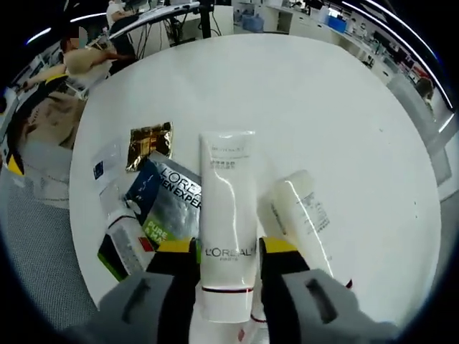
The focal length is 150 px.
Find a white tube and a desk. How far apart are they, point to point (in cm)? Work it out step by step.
White tube: pixel (227, 222), depth ≈ 11.3 cm
Desk: pixel (344, 122), depth ≈ 18.6 cm
Offset in the image plane ≈ 22.8 cm
Depth offset = 18.6 − 11.3 = 7.3 cm
Total distance = √(offset in the image plane² + depth offset²) = √(22.8² + 7.3²) = 23.9 cm
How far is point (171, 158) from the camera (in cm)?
16.0
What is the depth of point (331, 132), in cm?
17.5
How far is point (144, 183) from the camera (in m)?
0.15
